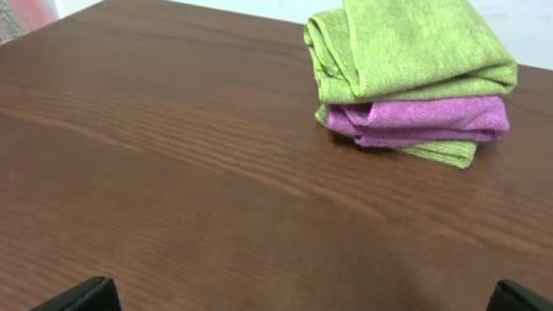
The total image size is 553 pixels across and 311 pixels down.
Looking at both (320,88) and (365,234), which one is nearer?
(365,234)

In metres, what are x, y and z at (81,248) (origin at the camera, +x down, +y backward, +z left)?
(0.066, -0.291, 0.137)

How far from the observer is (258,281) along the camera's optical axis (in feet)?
0.886

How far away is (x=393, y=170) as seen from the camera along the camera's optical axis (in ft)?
1.173

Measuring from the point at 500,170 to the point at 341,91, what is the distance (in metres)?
0.176

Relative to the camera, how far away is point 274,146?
0.384 metres

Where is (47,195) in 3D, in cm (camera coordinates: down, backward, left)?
(3.2, -33.3, 18.3)

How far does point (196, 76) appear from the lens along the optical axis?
1.606 ft

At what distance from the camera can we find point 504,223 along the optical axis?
0.309m

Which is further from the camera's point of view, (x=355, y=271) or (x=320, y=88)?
(x=320, y=88)

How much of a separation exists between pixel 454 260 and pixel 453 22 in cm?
19.2

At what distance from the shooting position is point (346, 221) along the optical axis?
31.1 cm

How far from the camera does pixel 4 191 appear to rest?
0.335m

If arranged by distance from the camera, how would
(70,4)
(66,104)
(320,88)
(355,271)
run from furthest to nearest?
(70,4) > (66,104) > (320,88) > (355,271)

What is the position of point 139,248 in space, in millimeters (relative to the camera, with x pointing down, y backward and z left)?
(66, -292, 97)

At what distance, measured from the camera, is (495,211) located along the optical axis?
32.0 centimetres

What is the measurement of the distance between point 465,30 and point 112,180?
31.8cm

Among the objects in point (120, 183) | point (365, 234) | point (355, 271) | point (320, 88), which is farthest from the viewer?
point (120, 183)

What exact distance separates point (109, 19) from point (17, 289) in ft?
1.550

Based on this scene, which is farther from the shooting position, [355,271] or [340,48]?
[340,48]

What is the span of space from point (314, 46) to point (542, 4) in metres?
0.379

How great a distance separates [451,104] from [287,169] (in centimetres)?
14.8

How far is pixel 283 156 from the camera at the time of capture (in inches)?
14.66
